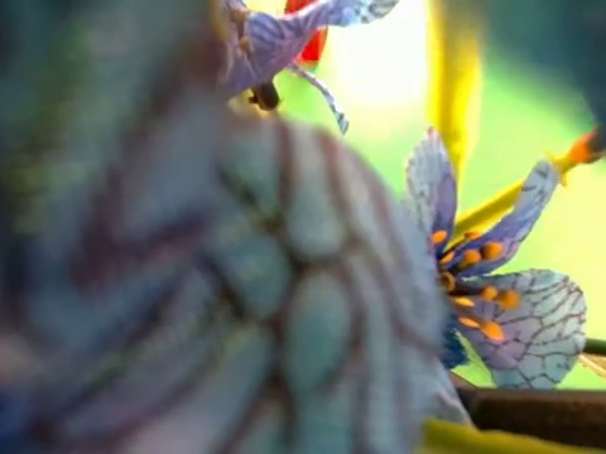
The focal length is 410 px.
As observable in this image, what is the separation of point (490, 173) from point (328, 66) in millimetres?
222

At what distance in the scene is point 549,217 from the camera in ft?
1.473

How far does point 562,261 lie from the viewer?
43.3 cm

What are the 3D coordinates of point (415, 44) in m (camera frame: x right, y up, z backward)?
(0.139, 0.226, -0.518)

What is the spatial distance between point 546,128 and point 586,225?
0.406 feet

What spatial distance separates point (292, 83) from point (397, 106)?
12.4 centimetres

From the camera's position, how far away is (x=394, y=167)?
45.4 cm

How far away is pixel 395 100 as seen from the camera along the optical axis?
0.485 meters

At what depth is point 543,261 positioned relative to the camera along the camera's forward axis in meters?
0.431

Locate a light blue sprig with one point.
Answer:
[496,290]

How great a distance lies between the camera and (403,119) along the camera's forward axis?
18.78 inches

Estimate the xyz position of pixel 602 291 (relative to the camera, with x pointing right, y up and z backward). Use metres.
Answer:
(0.298, -0.065, -0.426)

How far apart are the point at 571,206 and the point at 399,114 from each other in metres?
0.208

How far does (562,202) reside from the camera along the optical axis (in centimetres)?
45.7

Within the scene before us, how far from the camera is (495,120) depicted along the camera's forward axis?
1.619 ft
